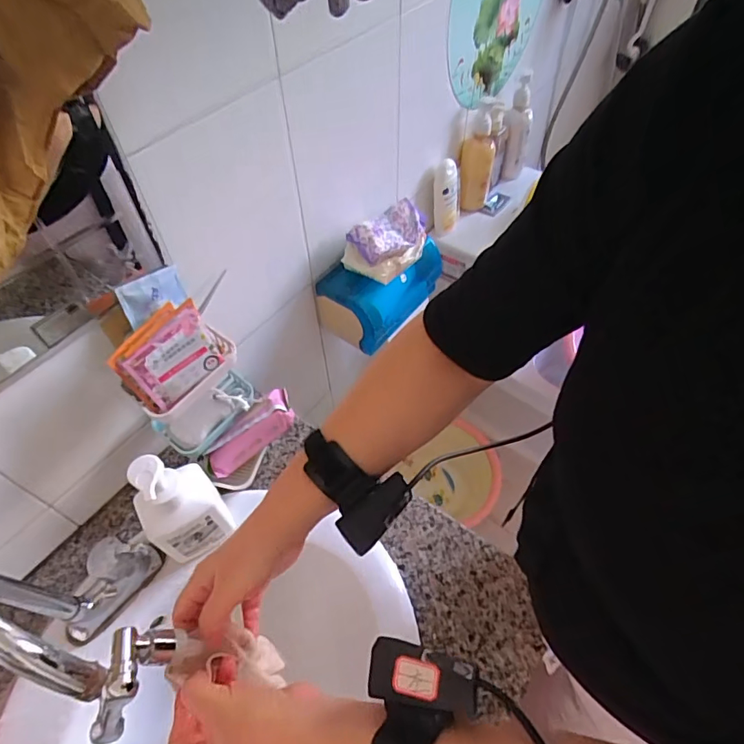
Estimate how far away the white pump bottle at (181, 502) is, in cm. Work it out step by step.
Endpoints: (148, 454), (206, 556)
Actual size ≈ 14.1 cm
Apparent size = √((206 − 148)² + (556 − 454)²) = 117 px
Focal length ≈ 490 px
Distance = focal length × actual size / apparent size = 490 × 14.1 / 117 = 59.1 cm
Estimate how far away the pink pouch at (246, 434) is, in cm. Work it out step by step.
Endpoints: (208, 465), (288, 403)
Actual size ≈ 14.3 cm
Apparent size = √((288 − 208)² + (465 − 403)²) = 101 px
Distance = focal length × actual size / apparent size = 490 × 14.3 / 101 = 69.4 cm
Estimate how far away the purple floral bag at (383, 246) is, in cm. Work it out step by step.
Endpoints: (344, 267), (423, 223)
Actual size ≈ 15.5 cm
Apparent size = √((423 − 344)² + (267 − 223)²) = 90 px
Distance = focal length × actual size / apparent size = 490 × 15.5 / 90 = 84.4 cm
